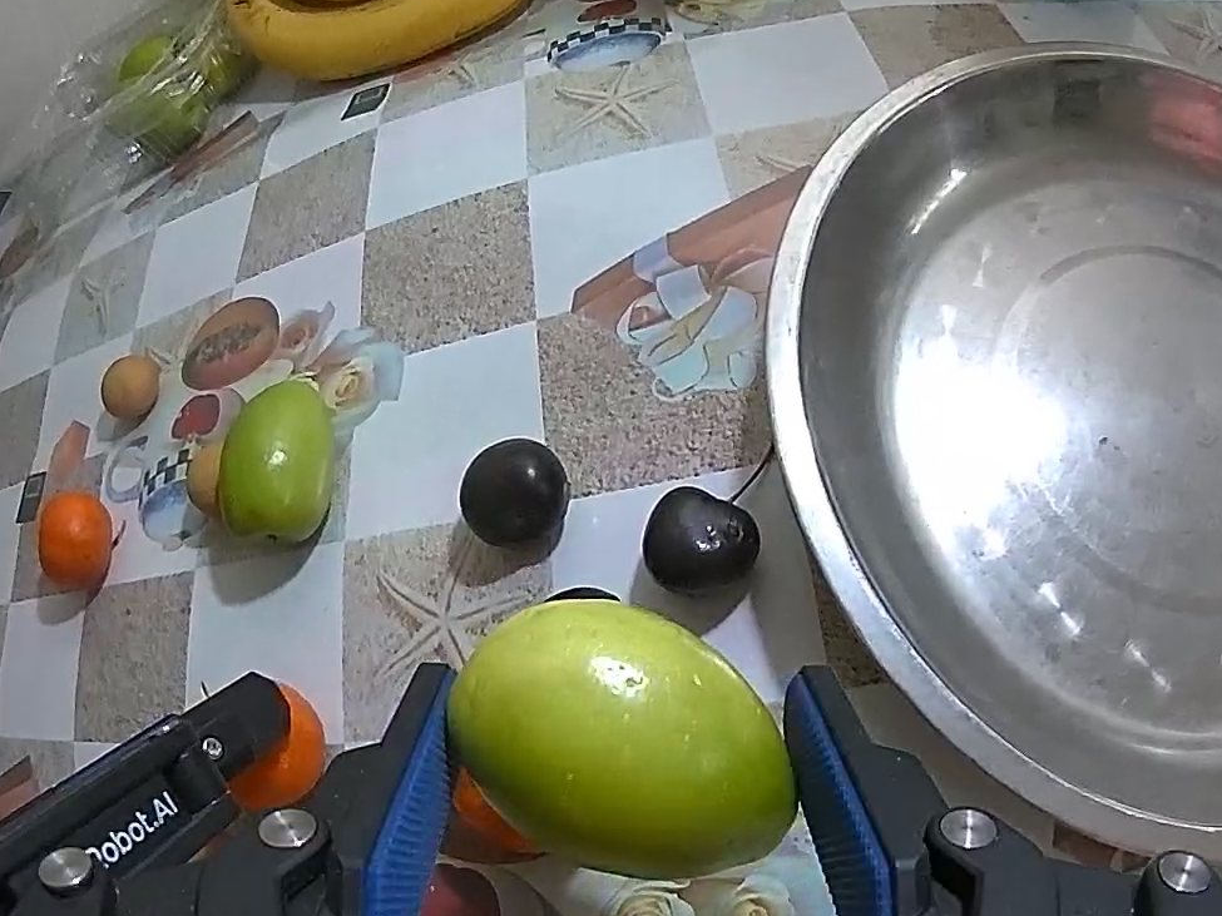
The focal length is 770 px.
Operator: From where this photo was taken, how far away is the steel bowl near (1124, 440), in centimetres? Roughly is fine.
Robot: 17 cm
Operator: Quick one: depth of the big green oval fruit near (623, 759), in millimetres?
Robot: 94 mm
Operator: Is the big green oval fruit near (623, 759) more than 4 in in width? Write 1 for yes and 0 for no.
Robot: 0
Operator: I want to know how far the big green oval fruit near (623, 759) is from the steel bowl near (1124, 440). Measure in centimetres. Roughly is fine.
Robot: 16 cm
